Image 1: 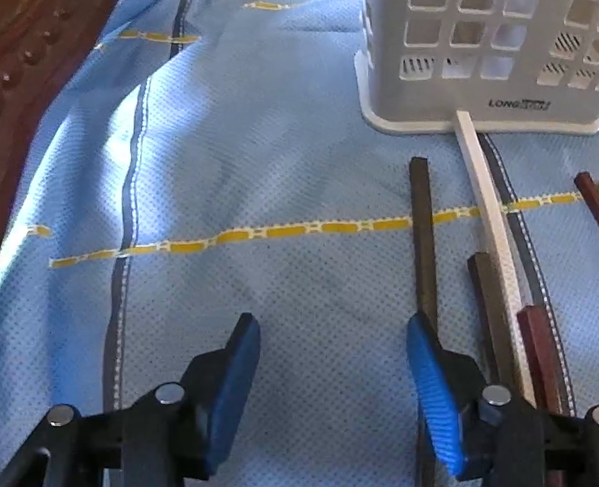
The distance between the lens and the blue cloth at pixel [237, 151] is 6.3 inches.
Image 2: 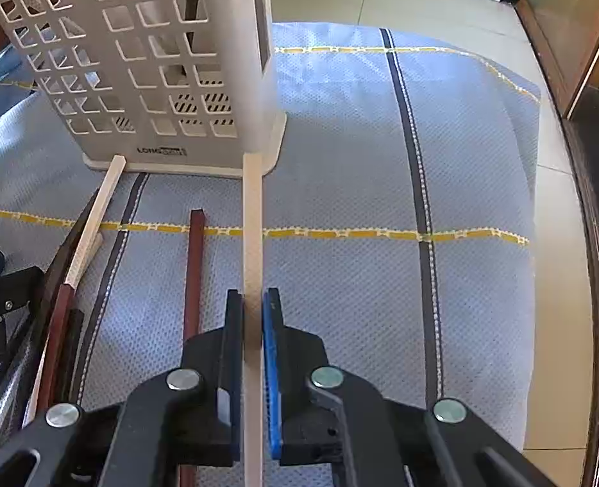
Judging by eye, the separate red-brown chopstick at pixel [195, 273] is 7.8 inches from the camera.
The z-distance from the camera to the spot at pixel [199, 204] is 8.8 inches.
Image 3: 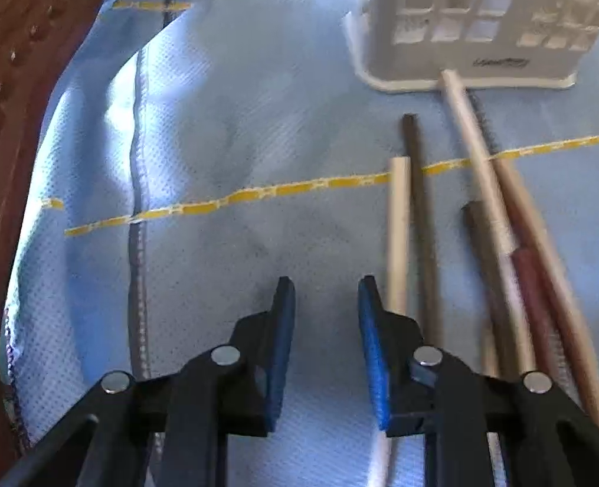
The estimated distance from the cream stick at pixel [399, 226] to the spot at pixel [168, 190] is 3.8 inches.
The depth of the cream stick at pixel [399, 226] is 5.4 inches.
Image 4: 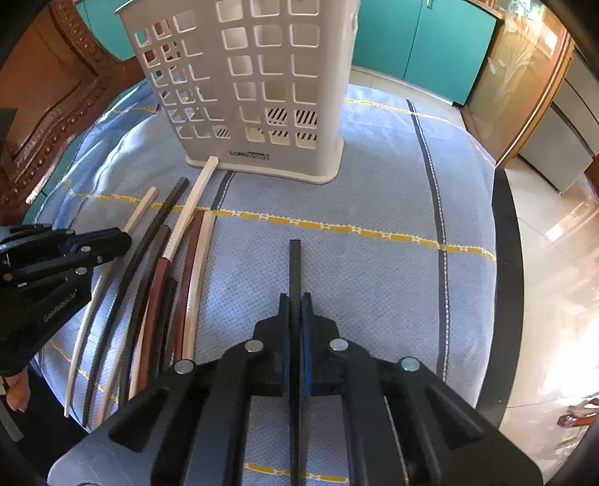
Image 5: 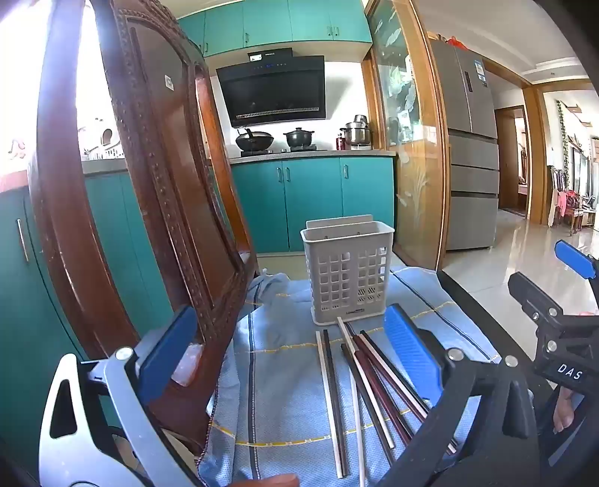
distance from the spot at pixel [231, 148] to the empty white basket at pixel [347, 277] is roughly 76.2 inches
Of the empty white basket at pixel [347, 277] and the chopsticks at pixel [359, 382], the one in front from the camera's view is the chopsticks.
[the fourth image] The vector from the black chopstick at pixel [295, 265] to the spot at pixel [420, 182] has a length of 5.0 inches.
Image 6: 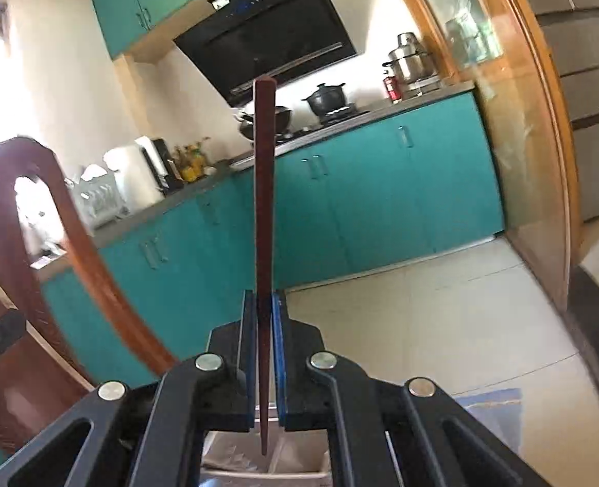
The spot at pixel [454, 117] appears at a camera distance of 49.0 inches.
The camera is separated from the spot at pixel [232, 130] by 75.9 inches.
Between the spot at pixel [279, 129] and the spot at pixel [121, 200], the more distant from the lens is the spot at pixel [279, 129].
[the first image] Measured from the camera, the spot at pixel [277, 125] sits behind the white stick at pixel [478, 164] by 1.0 inches.
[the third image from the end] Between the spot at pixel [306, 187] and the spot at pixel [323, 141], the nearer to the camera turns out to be the spot at pixel [323, 141].
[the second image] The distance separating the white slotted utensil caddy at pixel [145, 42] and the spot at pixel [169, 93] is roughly 1.3 inches.
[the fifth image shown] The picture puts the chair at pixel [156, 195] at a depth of 7.8 inches.
